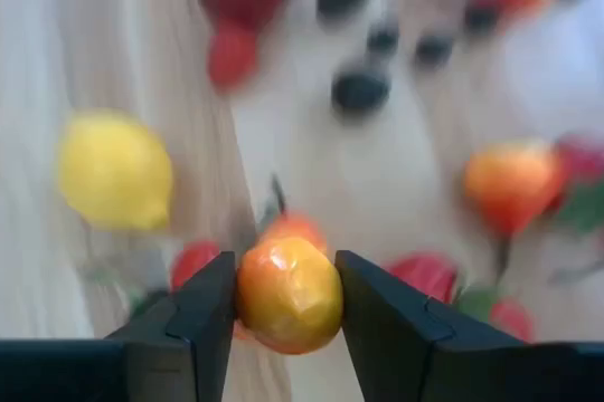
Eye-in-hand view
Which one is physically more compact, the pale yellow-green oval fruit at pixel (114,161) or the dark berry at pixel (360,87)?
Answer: the dark berry
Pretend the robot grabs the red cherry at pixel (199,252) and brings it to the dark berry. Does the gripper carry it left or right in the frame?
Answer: right
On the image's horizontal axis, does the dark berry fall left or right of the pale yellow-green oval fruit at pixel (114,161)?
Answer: right
